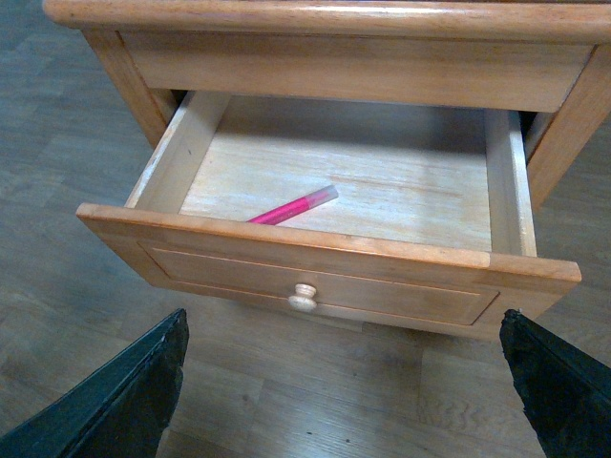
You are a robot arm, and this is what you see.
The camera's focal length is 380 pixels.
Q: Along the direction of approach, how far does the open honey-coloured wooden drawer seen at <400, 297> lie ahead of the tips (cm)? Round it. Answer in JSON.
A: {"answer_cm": 17}
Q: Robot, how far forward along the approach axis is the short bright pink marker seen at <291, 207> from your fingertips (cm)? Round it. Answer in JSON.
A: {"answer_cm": 29}
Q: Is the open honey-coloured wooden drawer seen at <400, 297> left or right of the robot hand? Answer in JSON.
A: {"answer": "right"}
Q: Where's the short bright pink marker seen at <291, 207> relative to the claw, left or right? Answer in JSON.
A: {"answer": "left"}
